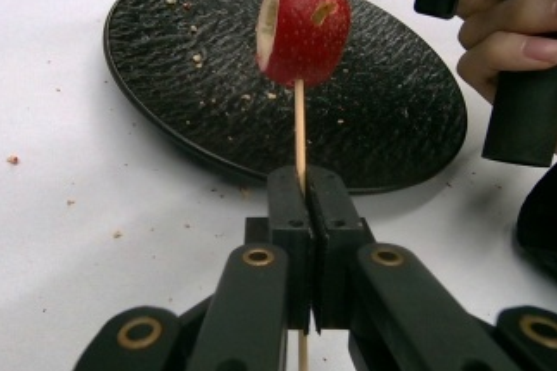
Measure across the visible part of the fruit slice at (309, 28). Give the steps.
Real size ≈ 2.6 cm
Endpoints: (257, 28), (349, 28)
Apparent size = 349 − 257 = 92 px
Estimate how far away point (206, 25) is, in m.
0.23
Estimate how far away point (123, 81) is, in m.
0.16
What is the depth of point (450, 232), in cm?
18.3
